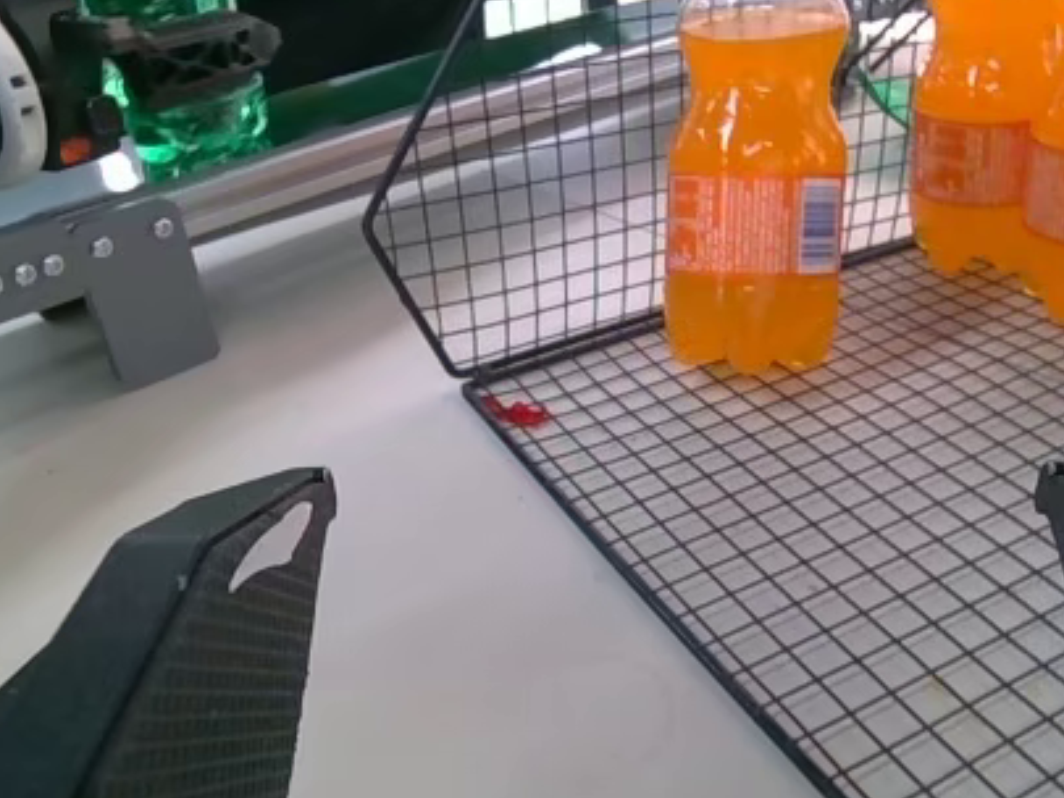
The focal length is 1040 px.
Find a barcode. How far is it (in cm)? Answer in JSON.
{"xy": [820, 206], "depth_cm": 34.2}
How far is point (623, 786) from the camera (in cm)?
23.4
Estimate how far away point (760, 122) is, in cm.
33.6
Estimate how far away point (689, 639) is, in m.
0.269
